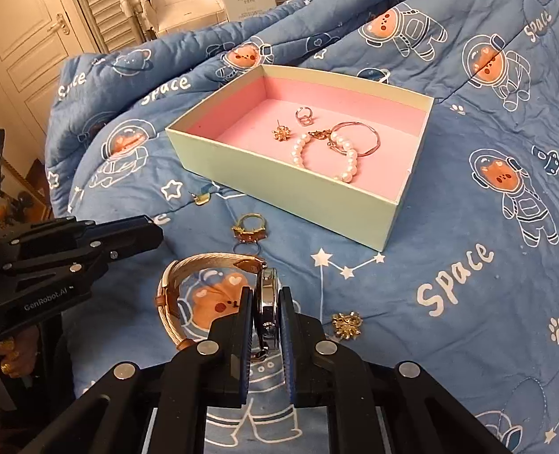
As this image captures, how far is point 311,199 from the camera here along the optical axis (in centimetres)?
17.5

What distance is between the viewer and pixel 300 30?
29.6cm

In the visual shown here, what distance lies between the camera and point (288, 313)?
0.10 meters

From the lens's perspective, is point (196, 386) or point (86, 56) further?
point (86, 56)

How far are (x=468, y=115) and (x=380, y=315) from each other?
0.27m

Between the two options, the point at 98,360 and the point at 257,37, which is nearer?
the point at 98,360

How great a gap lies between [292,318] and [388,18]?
0.36 m

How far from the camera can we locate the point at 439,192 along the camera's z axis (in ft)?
0.64

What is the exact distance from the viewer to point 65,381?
132mm

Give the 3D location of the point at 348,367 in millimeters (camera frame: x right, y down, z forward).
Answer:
(20, 40, 70)

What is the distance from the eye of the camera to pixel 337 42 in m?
0.31

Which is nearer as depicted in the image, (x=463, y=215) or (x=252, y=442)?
(x=252, y=442)

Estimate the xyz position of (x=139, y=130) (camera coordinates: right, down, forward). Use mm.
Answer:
(-170, -119, 288)

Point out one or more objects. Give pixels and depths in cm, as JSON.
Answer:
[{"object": "watch case", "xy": [268, 306], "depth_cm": 10.6}, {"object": "gold flower earring", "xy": [347, 325], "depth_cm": 15.0}]

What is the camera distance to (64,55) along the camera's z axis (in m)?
1.21

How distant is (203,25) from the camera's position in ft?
3.01

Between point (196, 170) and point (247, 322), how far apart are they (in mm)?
181

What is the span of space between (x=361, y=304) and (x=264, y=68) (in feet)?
0.89
